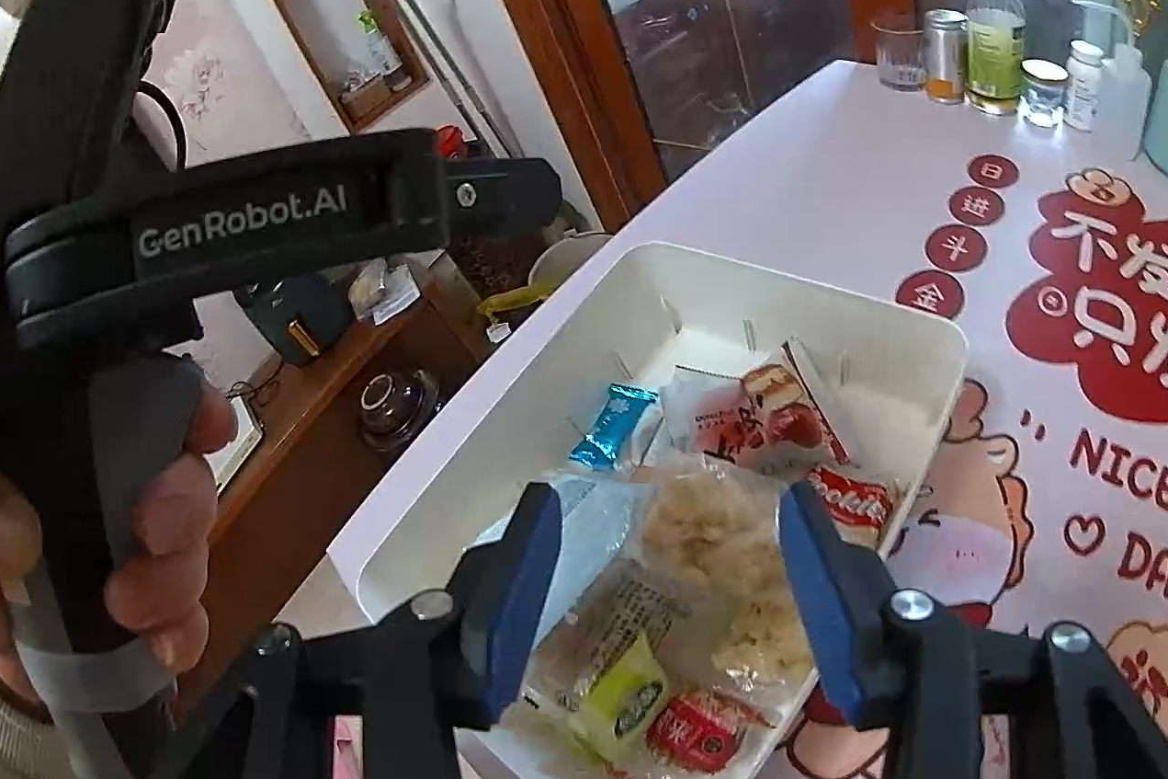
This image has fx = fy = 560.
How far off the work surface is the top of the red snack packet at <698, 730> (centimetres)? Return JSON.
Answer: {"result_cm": 4.0}
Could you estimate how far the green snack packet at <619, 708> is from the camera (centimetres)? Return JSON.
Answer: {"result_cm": 23.6}
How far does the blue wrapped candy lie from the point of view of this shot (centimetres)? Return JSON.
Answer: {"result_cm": 37.2}
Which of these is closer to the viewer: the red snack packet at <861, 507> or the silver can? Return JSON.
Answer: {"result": "red snack packet"}
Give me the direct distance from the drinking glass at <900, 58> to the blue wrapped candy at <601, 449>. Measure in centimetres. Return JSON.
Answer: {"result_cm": 59.4}
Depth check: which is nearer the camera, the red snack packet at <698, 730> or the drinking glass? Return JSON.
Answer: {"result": "red snack packet"}
